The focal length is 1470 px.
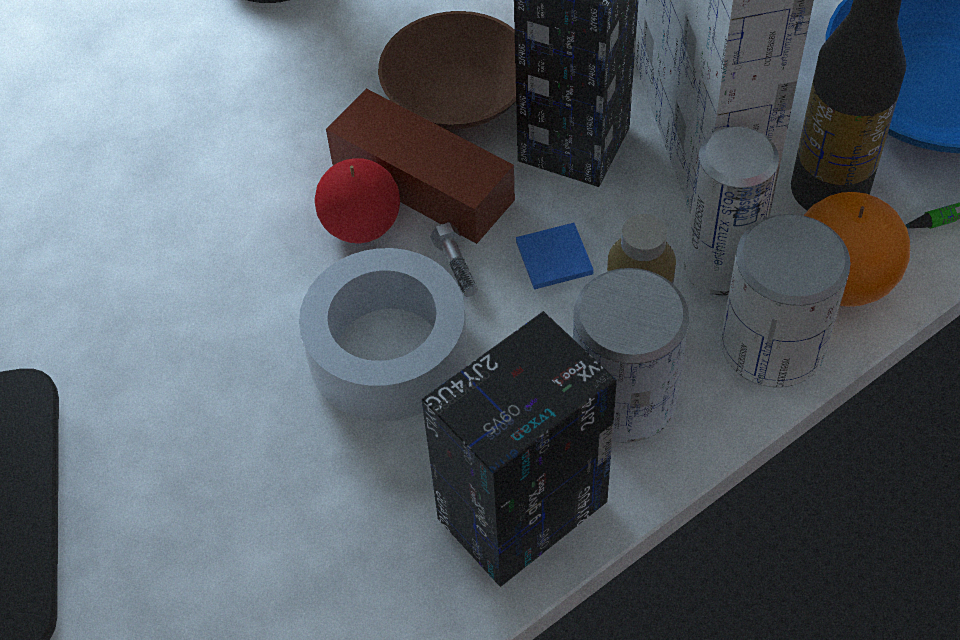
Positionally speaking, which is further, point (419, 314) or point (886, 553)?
point (886, 553)

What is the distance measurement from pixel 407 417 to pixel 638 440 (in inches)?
6.36

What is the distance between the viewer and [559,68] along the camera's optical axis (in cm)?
104.8

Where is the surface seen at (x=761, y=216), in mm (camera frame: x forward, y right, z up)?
(1005, 193, 71)

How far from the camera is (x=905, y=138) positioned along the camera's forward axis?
110.3cm

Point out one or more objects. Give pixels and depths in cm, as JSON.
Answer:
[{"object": "bolt", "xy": [454, 256], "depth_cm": 108.8}, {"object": "bowl", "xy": [451, 68], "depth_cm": 120.9}]

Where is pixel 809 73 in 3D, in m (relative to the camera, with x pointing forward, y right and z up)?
(1.197, 0.269, 0.201)

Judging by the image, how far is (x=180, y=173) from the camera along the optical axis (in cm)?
116.2

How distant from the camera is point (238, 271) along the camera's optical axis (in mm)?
1106

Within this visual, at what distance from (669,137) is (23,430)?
20.73 inches

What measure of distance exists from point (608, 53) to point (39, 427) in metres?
0.475

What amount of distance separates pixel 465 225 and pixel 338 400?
0.173m

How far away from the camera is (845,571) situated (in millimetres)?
1812

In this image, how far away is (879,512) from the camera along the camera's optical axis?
73.04 inches

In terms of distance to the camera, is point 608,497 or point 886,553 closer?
point 608,497

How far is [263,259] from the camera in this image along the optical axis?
111.2 centimetres

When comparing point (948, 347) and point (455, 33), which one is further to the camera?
point (948, 347)

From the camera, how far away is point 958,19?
120.4cm
